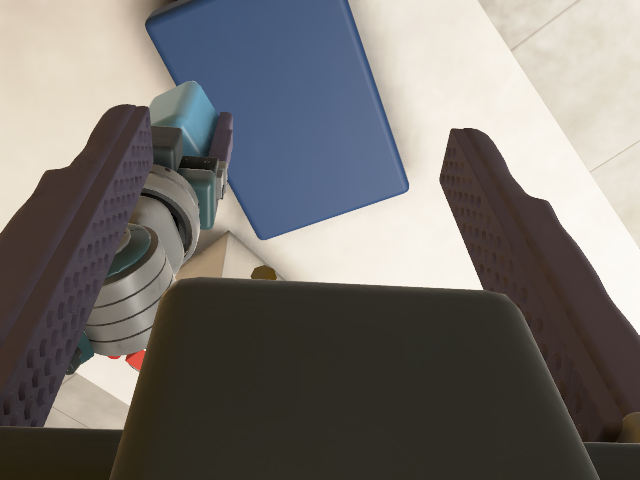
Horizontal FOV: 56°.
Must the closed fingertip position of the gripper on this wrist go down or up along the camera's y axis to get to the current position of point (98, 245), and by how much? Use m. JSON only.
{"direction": "down", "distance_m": 0.028}

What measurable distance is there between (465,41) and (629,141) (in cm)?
134.4

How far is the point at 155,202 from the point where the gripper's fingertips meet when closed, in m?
0.21

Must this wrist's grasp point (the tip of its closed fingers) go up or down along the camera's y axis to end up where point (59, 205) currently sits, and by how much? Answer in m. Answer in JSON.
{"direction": "down", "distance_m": 0.020}

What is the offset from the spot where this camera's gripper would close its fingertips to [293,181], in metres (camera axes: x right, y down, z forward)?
(-0.029, -0.049, 0.605)

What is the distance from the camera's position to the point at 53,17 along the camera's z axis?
2.275 ft

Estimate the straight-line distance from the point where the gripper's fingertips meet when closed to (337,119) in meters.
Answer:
0.57

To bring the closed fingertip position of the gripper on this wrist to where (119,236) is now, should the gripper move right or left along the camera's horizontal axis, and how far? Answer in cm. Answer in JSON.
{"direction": "left", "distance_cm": 3.9}

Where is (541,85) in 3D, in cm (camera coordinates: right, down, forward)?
(63.5, -44.3, 171.5)

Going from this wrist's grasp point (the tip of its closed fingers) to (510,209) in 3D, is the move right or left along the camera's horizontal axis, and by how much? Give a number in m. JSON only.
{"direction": "right", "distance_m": 0.046}

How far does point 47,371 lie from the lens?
0.305ft

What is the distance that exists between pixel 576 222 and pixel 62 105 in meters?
0.73

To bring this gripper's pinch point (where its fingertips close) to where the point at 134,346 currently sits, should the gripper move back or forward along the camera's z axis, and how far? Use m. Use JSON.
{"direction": "forward", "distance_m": 0.151}

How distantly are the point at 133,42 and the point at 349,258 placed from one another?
1.386ft

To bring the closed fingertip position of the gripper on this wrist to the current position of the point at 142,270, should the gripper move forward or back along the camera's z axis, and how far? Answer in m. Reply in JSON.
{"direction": "forward", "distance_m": 0.137}

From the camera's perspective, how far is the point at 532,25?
1617mm

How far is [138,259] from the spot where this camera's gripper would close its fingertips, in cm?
16.8

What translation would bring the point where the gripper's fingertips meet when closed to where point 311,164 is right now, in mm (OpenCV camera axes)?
(-5, -69, 592)

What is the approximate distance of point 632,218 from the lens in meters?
1.99

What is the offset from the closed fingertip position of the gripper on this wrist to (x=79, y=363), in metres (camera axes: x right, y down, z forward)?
(-0.116, 0.089, 0.135)
